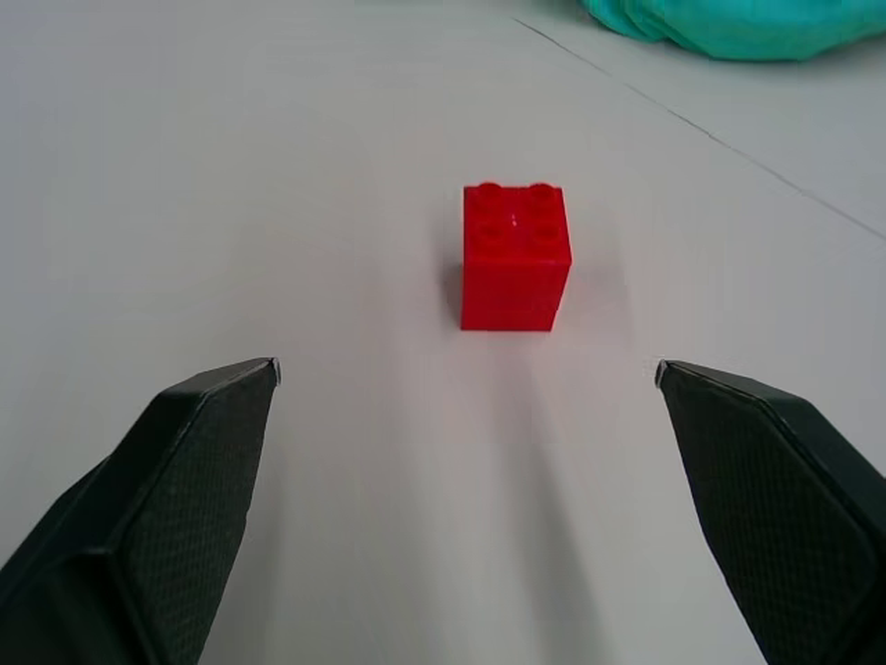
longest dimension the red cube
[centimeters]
4.7
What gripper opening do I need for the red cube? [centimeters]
3.1
